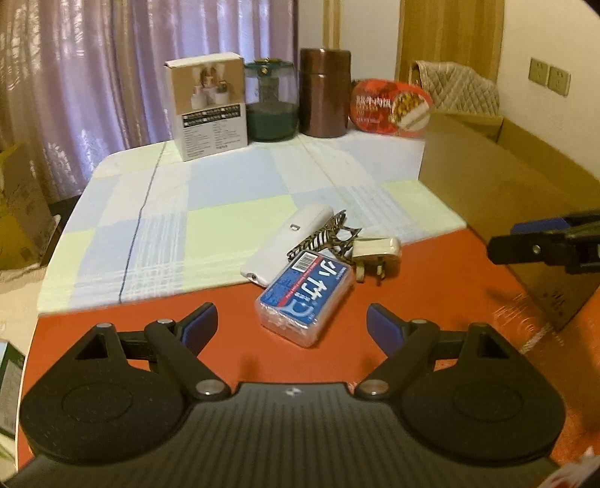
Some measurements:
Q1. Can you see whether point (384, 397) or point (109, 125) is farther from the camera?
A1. Point (109, 125), by depth.

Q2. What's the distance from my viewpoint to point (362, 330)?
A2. Looks like 238 mm.

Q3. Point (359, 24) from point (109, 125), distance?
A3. I get 1233 mm.

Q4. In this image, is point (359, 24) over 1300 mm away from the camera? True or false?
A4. False

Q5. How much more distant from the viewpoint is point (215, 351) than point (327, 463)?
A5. 183 mm.

